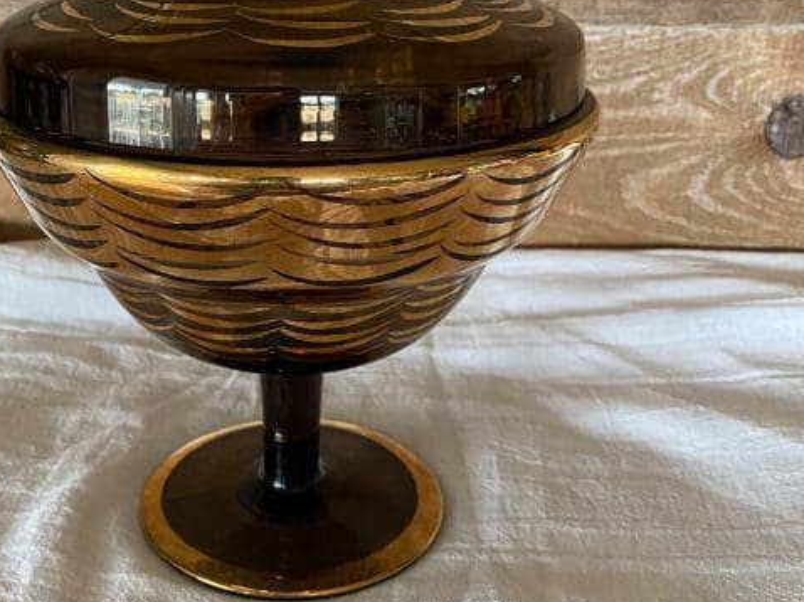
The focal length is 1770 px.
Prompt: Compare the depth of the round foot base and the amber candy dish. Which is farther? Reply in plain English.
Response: Looks like the round foot base.

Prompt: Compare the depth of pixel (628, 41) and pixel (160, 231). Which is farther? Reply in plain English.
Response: Looks like pixel (628, 41).

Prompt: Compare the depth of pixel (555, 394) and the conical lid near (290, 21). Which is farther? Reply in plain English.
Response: Looks like pixel (555, 394).

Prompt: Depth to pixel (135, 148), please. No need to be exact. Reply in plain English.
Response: Close to 41 cm.

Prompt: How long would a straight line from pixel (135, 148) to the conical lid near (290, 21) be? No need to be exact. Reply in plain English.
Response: ~5 cm

